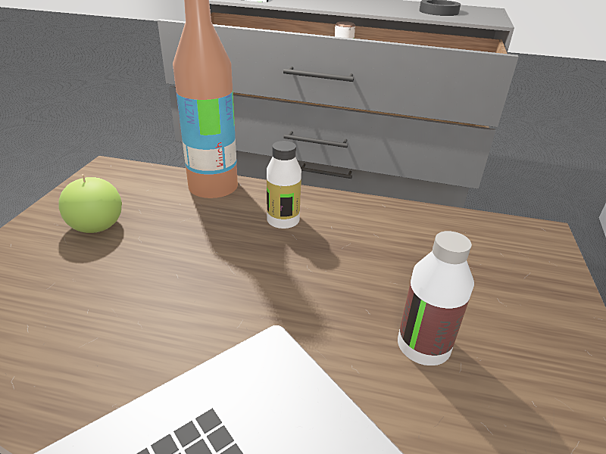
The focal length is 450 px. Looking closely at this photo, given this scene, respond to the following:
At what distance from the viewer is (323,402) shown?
390 millimetres

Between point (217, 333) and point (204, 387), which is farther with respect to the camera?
point (217, 333)

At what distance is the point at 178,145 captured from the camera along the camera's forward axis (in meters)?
2.391

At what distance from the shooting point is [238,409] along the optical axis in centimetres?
38.1

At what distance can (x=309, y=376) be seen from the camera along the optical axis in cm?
41.1

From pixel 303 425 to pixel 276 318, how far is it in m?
0.133

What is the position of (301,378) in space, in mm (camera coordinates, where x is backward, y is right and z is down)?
(-409, -1, 137)

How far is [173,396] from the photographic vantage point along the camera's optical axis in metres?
0.390

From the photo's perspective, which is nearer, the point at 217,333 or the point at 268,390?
the point at 268,390

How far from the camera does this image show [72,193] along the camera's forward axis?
0.555 meters

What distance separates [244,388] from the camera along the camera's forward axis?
398mm

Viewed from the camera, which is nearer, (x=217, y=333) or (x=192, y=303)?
(x=217, y=333)

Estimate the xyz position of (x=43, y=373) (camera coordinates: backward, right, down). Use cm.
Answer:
(-41.7, -23.9, 13.5)

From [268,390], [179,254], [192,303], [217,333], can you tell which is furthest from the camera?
[179,254]

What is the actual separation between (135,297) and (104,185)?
0.536 ft

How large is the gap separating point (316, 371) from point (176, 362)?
5.25 inches

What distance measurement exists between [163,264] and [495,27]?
100.8 centimetres

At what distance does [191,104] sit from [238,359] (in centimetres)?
34.5

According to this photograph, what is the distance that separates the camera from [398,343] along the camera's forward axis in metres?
0.459

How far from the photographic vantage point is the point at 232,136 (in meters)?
0.650

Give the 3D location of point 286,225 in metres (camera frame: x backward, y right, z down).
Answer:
(-0.618, -0.022, -0.002)

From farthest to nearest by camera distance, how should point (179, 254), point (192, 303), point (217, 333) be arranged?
point (179, 254) > point (192, 303) > point (217, 333)

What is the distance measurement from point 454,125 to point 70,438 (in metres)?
0.951
